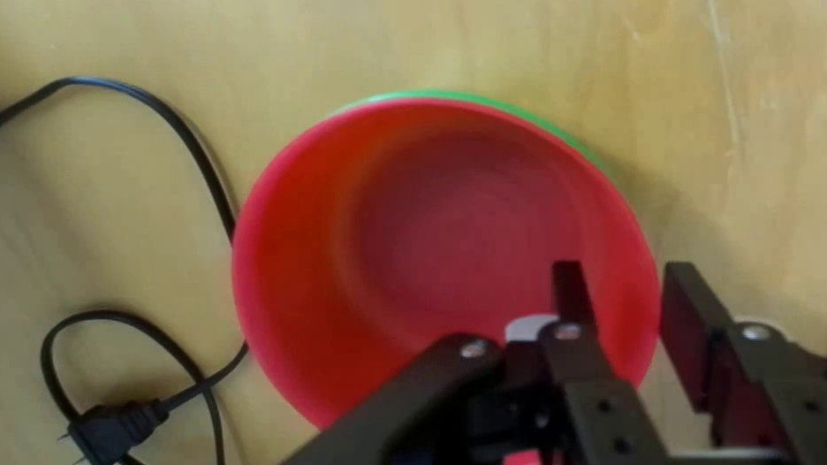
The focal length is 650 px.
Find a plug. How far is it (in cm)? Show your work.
Position in the image: (109, 429)
Endpoints: (81, 451), (143, 402)
Size in pixels = √((143 - 81)² + (451 - 402)²) = 79 px
True size ≈ 3.3 cm
Depth = focal length · true size / size in pixels = 650 · 3.3 / 79 = 27.2 cm
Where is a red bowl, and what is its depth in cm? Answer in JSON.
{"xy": [414, 212], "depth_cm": 21.9}
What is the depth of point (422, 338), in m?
0.237
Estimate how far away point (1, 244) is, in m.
0.255
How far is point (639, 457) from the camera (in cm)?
8.5
